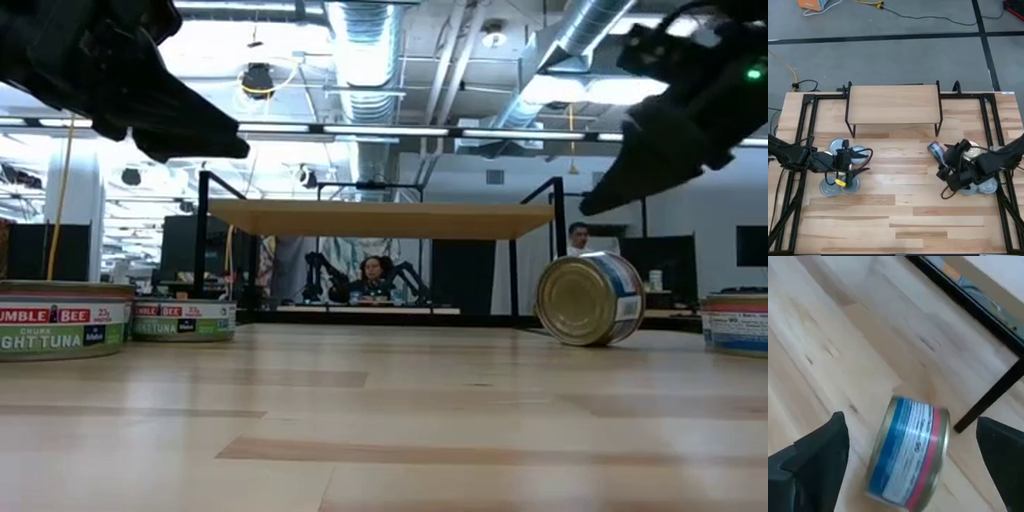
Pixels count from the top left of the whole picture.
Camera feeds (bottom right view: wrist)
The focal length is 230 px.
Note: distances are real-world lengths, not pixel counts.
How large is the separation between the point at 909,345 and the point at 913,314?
0.077 meters

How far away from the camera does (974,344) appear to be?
1.244 feet

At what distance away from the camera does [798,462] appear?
6.2 cm

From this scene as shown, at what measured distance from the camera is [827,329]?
298 millimetres

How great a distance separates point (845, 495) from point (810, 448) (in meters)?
0.140

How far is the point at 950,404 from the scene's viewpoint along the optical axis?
28.4 cm

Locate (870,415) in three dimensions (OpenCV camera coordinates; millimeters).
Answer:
(-26, 33, 242)

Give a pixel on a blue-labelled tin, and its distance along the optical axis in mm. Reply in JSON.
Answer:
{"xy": [908, 451], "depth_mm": 140}

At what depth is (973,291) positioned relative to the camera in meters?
0.434

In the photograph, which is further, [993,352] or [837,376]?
[993,352]

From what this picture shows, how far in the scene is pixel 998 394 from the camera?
0.660 feet

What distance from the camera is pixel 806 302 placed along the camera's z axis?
0.316 m

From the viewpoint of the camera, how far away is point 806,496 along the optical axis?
0.207 ft

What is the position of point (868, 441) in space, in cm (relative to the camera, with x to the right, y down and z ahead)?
(-2.7, 5.6, 22.4)

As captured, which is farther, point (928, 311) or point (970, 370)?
point (928, 311)

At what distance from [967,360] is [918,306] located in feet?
0.424

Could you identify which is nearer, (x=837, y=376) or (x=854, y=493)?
(x=854, y=493)

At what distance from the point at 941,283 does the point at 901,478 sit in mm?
416
